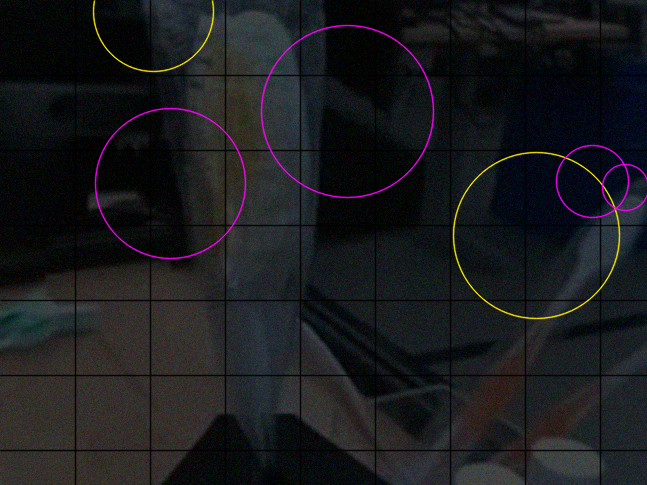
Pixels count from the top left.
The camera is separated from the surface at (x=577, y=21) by 3.07 m.
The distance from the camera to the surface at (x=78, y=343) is 0.55 m.
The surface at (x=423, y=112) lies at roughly 4.12 m from the camera.
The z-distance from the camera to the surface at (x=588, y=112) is 3.16 m.
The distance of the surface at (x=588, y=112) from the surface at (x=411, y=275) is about 0.80 m.
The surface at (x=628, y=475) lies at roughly 2.00 m from the camera.
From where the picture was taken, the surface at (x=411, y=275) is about 2.94 m away.
